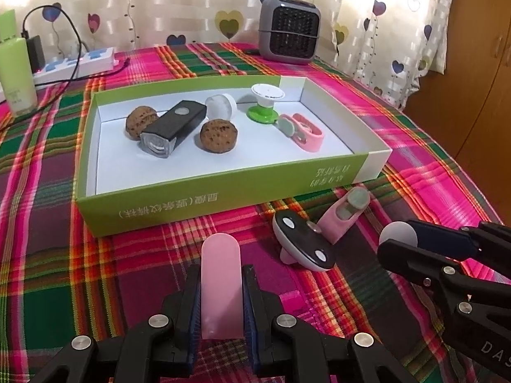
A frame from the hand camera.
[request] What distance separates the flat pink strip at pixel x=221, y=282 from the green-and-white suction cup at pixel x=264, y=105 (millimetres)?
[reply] 189 millimetres
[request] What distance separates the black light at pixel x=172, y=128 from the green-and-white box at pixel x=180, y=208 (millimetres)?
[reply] 75 millimetres
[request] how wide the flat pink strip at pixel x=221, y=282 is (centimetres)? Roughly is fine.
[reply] 2 centimetres
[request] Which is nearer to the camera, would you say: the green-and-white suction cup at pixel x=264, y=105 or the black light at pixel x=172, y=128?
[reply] the black light
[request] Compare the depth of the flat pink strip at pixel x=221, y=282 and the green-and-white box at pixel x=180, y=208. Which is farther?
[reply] the green-and-white box
